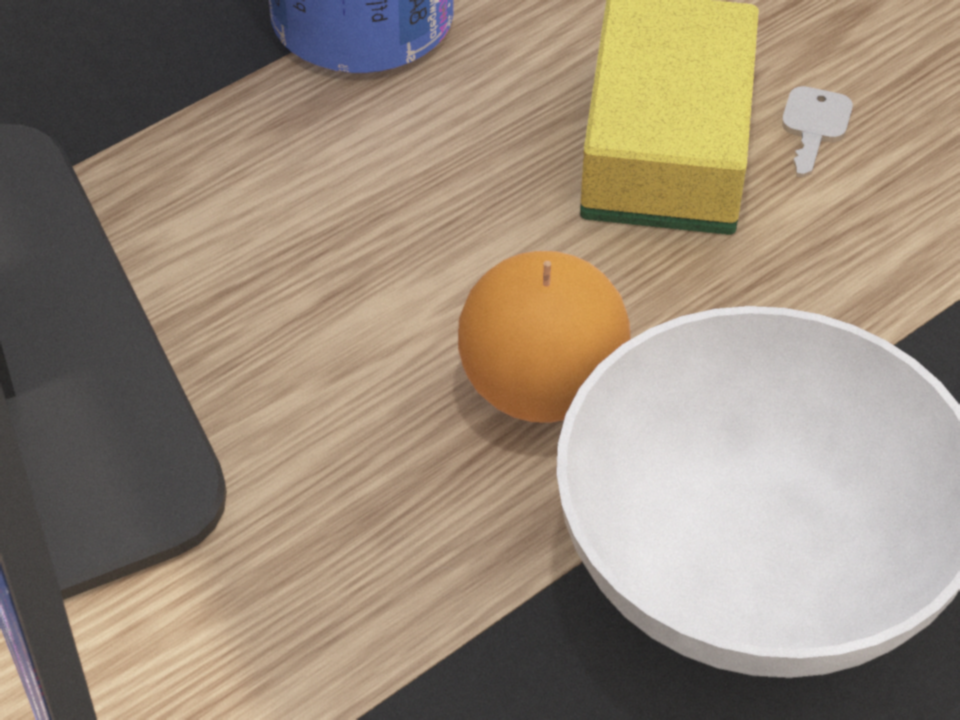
1. What depth would a depth sensor at the camera report for the key at x=815, y=122? A rough figure will do. Spell it out.
eighty centimetres
2. How far off is the spot at pixel x=833, y=477 from whoever took this picture? A rough figure will do. Spell it out.
sixty-nine centimetres
3. Using depth, how far is the spot at pixel x=342, y=407 from the key at x=815, y=122? A rough figure will do. Spell it out.
twenty-three centimetres
4. depth from camera for the sponge at x=670, y=115
A rough figure will do. Spell it out.
seventy-five centimetres
5. What is the true 3D distance from the spot at pixel x=58, y=248 to the sponge at x=670, y=115? A rough figure will do. Spell it out.
twenty-four centimetres
6. I'm wondering how far the spot at pixel x=833, y=477 is from the bowl at x=766, y=490. A rough figure will do. Spell it out.
two centimetres
7. The spot at pixel x=150, y=299 to the spot at pixel x=596, y=218, how far? A rough figure will do. Spell it out.
seventeen centimetres
8. What's the straight distance from the spot at pixel x=630, y=95 over to the spot at pixel x=86, y=369? A rough figure will do. Spell it out.
twenty-three centimetres
